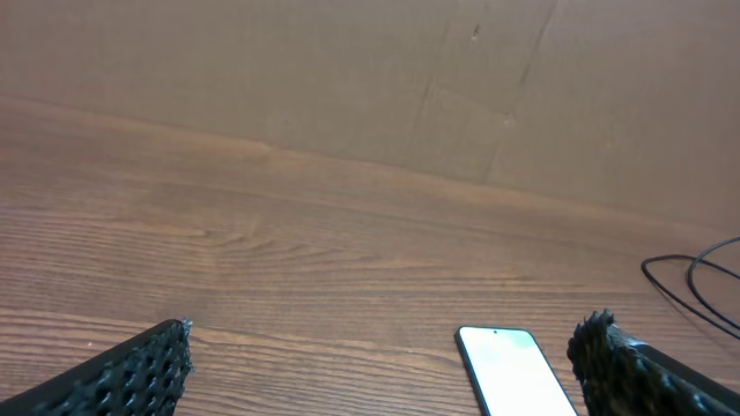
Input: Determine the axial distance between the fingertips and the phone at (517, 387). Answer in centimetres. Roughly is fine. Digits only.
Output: 13
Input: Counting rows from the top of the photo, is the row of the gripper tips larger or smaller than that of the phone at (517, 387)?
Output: smaller
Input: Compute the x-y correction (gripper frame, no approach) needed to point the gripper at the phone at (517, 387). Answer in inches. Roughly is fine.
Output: right: 5, down: 7
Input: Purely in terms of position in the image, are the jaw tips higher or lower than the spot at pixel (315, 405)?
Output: higher
